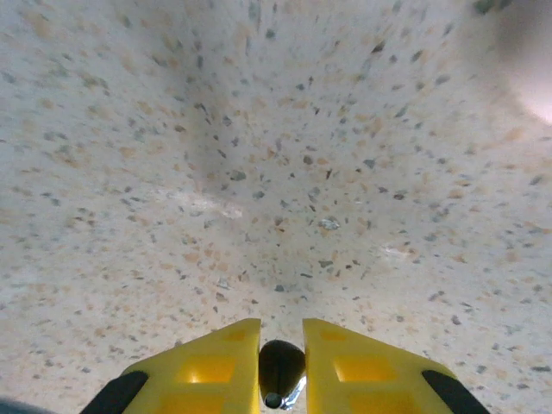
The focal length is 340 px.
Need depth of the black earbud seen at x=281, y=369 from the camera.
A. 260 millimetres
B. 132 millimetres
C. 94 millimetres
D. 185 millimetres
C

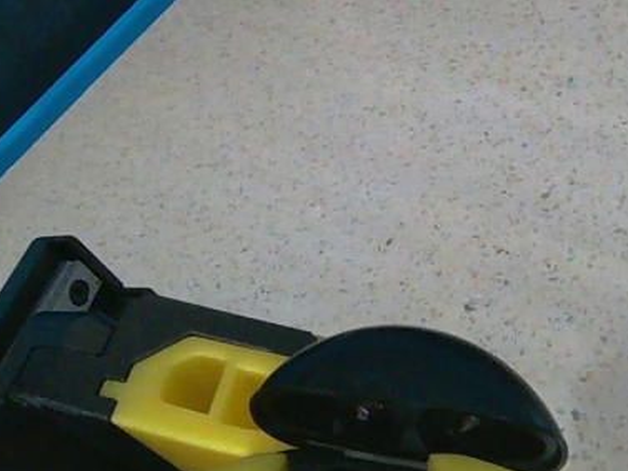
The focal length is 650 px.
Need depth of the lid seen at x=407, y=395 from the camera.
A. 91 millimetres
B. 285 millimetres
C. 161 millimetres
A

